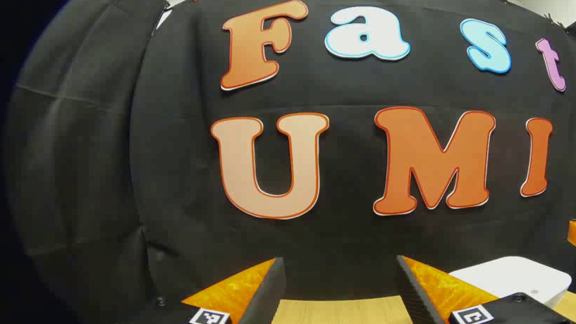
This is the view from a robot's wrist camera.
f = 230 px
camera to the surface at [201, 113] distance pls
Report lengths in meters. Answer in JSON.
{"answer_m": 0.595}

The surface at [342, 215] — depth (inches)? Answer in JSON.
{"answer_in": 20.4}

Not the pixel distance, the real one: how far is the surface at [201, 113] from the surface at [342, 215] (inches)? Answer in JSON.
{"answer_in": 19.1}

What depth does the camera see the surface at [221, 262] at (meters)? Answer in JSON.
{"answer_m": 0.590}

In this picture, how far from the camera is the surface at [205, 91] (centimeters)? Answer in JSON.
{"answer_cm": 58.8}

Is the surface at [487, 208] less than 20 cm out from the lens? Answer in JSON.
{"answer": false}

